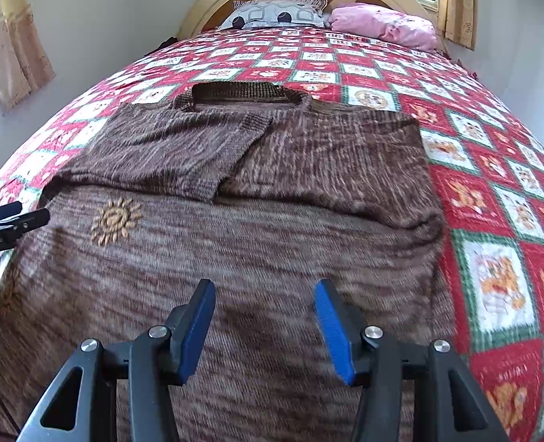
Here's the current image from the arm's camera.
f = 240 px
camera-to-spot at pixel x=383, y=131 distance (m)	0.230
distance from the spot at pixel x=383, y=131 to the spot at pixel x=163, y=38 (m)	2.032
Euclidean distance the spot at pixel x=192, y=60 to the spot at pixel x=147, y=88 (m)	0.265
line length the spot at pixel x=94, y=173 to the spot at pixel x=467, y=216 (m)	0.370
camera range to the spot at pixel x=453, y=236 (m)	0.149
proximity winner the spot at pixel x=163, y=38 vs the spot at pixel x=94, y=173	spot at pixel x=94, y=173
